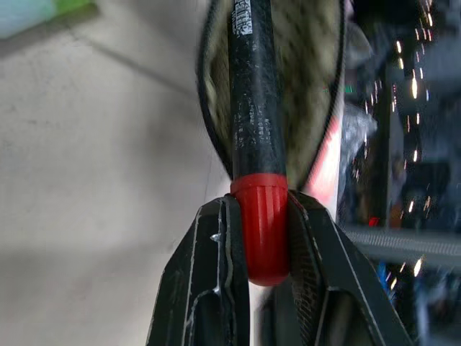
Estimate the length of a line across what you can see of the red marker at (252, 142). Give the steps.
True size ≈ 1.8 cm
Edges: (233, 143), (284, 142)
Apparent size = √((284 - 233)² + (143 - 142)²) = 51 px
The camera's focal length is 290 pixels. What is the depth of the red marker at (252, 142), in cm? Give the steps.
Distance from the camera = focal length × true size / apparent size = 290 × 1.8 / 51 = 10.2 cm
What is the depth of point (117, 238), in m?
0.173
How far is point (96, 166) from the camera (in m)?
0.163
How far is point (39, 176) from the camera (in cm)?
13.8
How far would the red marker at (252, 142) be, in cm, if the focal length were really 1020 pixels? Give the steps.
Distance from the camera = focal length × true size / apparent size = 1020 × 1.8 / 51 = 36.0 cm
